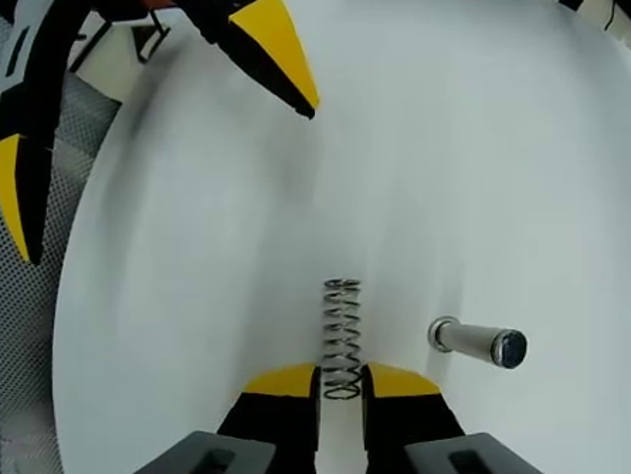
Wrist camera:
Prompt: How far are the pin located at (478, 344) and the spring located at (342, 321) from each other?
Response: 5.9 centimetres

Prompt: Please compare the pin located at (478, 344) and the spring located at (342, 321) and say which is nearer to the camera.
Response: the pin

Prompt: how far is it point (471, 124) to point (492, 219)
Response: 5.7 centimetres

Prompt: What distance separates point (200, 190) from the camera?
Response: 14.5 centimetres

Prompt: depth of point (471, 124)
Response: 14.5 centimetres

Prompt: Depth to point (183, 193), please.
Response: 14.5 centimetres

